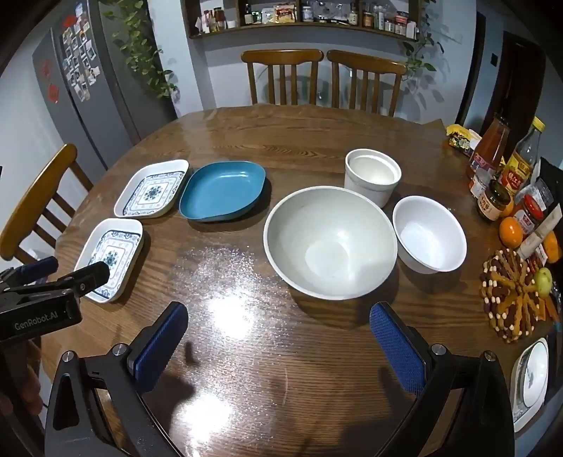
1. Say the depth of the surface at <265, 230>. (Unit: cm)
22 cm
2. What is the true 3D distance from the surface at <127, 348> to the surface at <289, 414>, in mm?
181 mm
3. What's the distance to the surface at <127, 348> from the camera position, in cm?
6 cm
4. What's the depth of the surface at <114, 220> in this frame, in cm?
31 cm
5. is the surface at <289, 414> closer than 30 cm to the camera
Yes
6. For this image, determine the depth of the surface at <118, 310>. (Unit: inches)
9 in
